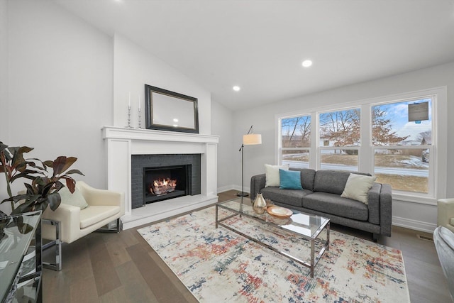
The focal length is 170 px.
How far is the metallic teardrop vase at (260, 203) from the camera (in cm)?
218.8
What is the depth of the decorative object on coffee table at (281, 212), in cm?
211.9
